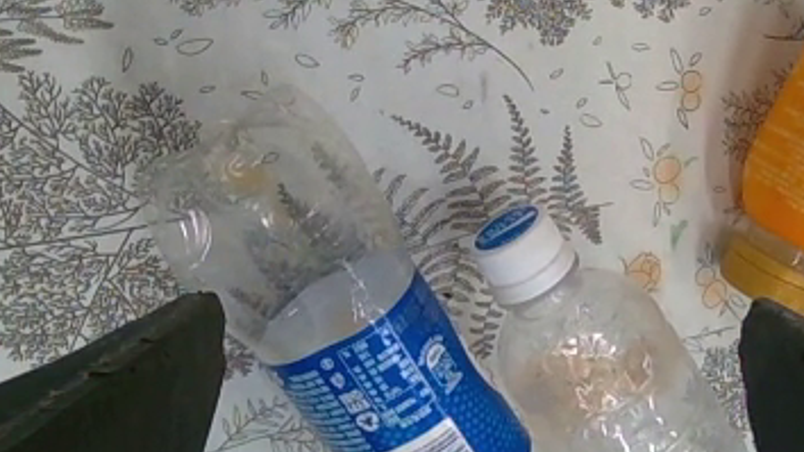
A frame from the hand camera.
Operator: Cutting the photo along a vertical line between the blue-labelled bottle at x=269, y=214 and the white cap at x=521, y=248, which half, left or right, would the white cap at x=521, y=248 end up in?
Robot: right
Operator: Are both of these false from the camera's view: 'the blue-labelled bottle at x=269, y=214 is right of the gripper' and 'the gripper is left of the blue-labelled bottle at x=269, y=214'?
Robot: yes
